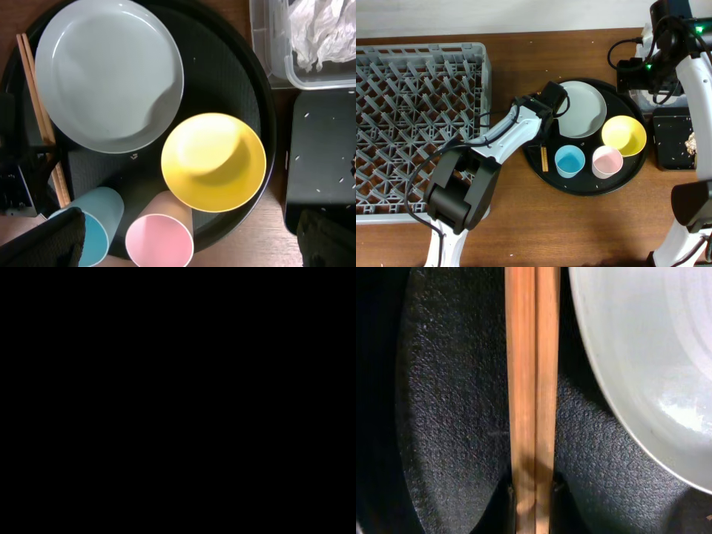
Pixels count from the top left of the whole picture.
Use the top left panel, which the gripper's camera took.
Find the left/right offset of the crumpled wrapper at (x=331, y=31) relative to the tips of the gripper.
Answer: 14.9 cm to the right
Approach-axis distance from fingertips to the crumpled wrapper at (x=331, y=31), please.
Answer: 20.4 cm
